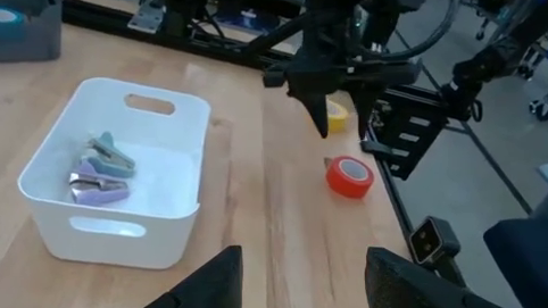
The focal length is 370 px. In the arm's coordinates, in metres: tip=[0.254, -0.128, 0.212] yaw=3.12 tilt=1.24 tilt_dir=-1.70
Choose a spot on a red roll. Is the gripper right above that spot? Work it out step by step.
Red roll: at (349, 175)
Spot straight below the gripper: below the image
Gap right in the image ≈ 0.159 m
Gap up in the image ≈ 0.326 m
Image right, in the arm's axes = (cos(yaw), sin(yaw)) = (cos(3.12), sin(3.12)) = (-1.000, 0.022)
Image up, in the arm's axes = (-sin(yaw), cos(yaw)) = (-0.022, -1.000)
Move = gap right · image right + gap up · image up = 0.159 · (-1.000, 0.022) + 0.326 · (-0.022, -1.000) = (-0.166, -0.323) m
Goal = tip + move = (0.254, -0.128) + (-0.166, -0.323) = (0.088, -0.451) m
Distance to move = √((-0.166)² + (-0.323)²) = 0.363 m
Lined up (within 0.02 m)? 0.363 ≥ 0.02, so no
